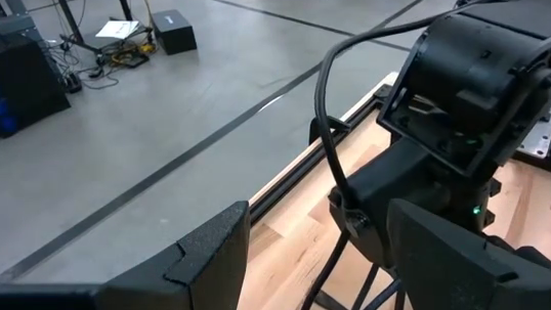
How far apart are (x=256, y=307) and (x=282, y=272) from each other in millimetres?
58

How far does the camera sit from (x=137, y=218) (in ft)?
5.442

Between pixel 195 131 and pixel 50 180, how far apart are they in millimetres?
848

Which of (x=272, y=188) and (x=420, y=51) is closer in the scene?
(x=420, y=51)

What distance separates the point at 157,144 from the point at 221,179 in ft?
1.844

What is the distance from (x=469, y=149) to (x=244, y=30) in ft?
11.512

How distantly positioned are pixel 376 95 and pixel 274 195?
0.362 metres

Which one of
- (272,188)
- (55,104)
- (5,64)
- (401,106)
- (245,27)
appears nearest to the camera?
(401,106)

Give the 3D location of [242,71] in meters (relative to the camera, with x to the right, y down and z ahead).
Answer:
(-0.275, -0.700, 2.780)

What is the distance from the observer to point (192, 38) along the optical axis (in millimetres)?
3105

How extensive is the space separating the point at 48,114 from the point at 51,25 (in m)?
1.718

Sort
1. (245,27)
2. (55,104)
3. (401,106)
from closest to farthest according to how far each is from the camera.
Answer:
(401,106) → (55,104) → (245,27)

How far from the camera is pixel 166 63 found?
295.1cm

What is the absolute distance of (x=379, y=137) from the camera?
66.3cm

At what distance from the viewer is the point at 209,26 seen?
3.561 metres

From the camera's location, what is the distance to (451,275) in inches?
2.75

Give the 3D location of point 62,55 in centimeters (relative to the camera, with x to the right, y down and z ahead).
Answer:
(-185.1, -86.6, 294.6)

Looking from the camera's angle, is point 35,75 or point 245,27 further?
point 245,27

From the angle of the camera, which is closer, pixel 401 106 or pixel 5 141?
pixel 401 106

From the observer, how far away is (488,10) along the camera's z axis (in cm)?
19.4

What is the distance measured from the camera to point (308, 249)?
484 millimetres

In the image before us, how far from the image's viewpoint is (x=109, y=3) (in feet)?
13.060

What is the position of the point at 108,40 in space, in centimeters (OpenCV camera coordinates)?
(-155.3, -106.5, 312.7)
